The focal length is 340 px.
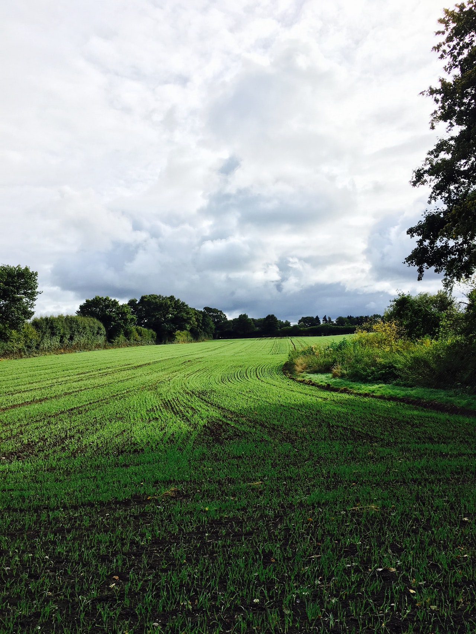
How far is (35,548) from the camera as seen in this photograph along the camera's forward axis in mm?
4363

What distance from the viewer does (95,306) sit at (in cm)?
6394

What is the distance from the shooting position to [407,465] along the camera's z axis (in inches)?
273

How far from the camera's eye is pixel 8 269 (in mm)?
38906

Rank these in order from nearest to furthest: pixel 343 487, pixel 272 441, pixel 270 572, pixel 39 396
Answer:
pixel 270 572 < pixel 343 487 < pixel 272 441 < pixel 39 396

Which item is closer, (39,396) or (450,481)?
(450,481)

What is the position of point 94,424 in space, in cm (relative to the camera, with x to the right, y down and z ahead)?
(-465, 348, 1106)

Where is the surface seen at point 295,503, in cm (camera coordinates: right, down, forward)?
(92, 297, 544)

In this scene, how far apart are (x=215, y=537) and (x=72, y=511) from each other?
241cm

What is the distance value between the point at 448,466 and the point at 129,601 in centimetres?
630

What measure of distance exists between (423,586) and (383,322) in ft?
92.2

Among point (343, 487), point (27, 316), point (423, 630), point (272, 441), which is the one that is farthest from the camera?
point (27, 316)

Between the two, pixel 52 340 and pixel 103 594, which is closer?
pixel 103 594

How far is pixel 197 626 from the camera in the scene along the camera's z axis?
3.13 m

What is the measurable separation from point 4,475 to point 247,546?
560 cm

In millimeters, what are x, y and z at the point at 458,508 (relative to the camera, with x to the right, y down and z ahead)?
(3327, 2895, 5152)

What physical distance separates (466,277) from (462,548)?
49.5 feet

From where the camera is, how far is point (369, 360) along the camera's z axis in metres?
19.3

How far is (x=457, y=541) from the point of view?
4324 mm

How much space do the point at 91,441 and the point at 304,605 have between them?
748 centimetres

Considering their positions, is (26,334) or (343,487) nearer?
(343,487)

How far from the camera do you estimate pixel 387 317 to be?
106 ft

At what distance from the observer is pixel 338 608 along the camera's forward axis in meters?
3.31
